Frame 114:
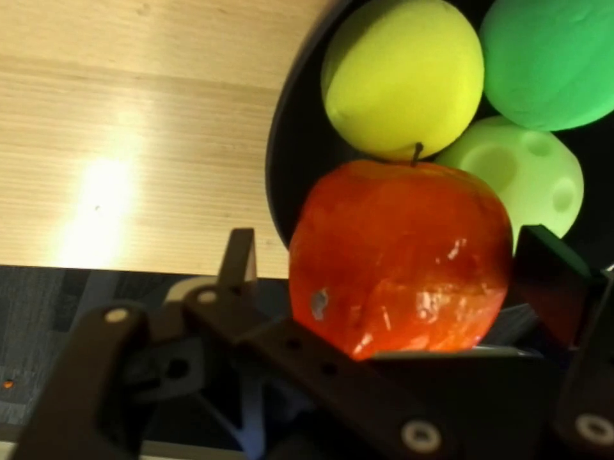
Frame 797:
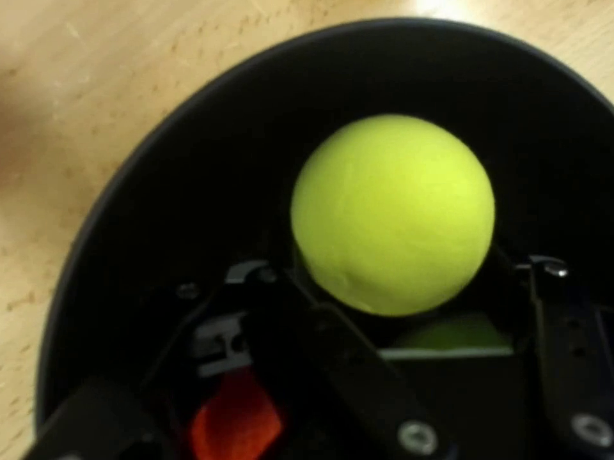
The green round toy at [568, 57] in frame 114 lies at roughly 155 millimetres from the camera.
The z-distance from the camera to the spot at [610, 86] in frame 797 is 201 millimetres.
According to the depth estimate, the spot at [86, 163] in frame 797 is 150 millimetres from the camera.
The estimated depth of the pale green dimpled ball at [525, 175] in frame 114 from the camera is 187 millimetres.
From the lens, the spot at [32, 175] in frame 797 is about 146 millimetres away.
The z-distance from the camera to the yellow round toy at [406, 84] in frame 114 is 158 millimetres.
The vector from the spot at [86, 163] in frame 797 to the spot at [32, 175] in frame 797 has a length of 16 millimetres.
